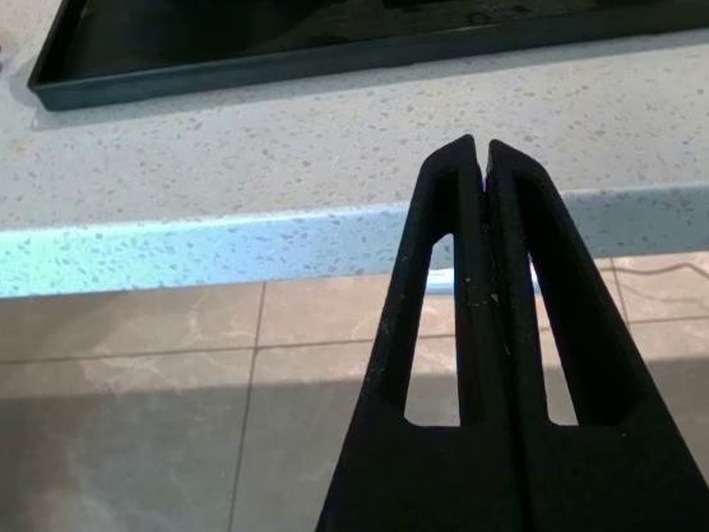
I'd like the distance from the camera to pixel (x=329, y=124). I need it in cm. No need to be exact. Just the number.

39

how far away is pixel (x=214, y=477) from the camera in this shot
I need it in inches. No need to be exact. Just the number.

49

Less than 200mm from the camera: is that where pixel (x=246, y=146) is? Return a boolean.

false

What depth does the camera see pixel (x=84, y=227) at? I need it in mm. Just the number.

360

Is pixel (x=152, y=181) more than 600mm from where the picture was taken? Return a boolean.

false

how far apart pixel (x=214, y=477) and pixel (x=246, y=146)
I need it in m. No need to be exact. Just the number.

0.94

